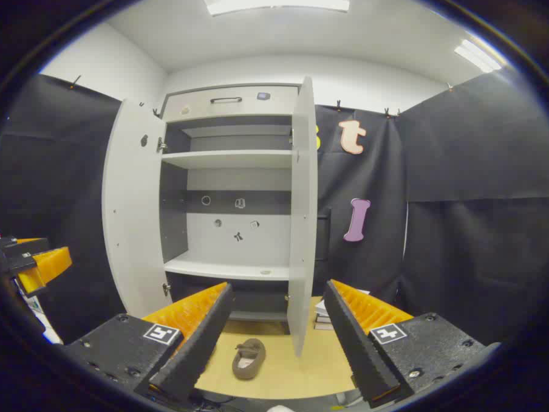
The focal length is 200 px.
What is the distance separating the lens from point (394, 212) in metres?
1.10

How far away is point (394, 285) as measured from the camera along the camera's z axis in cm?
108.8

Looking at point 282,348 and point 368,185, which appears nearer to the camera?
point 282,348

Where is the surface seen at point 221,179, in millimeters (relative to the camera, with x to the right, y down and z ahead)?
(-256, -145, 905)

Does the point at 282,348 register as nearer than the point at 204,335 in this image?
No

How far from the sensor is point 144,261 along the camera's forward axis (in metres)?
0.49

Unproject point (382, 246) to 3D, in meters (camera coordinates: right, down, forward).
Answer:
(0.710, 0.298, 1.105)

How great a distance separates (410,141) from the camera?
100.0 centimetres

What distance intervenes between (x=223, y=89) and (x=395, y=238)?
4.394 ft

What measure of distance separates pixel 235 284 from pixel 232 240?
258 mm

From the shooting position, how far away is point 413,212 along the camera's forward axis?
1018 millimetres

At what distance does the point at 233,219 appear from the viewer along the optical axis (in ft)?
2.98

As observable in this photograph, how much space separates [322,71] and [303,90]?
127.5cm

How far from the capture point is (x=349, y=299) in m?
0.11

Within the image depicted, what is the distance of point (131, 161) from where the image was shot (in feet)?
1.39

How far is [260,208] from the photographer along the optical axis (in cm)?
91.3

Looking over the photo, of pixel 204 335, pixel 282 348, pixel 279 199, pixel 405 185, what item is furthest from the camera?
pixel 405 185

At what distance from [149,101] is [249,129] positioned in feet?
5.03

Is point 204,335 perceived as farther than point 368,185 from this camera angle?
No

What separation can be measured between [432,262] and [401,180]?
644 mm

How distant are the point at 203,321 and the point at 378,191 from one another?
127.3 cm

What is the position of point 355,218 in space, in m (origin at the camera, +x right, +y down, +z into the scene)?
(0.503, 0.086, 1.130)

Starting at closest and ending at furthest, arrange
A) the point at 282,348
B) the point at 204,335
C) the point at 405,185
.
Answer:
the point at 204,335 → the point at 282,348 → the point at 405,185
